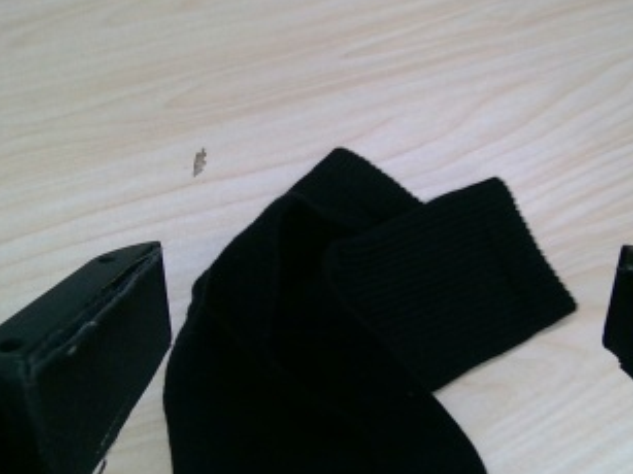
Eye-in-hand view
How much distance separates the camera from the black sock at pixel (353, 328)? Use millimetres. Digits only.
185
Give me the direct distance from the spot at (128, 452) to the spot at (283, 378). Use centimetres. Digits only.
6.4
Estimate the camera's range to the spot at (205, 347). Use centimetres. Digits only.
18.4
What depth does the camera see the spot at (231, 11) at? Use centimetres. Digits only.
26.3
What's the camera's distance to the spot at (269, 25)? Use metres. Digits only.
0.259
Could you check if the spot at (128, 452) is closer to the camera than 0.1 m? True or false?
false
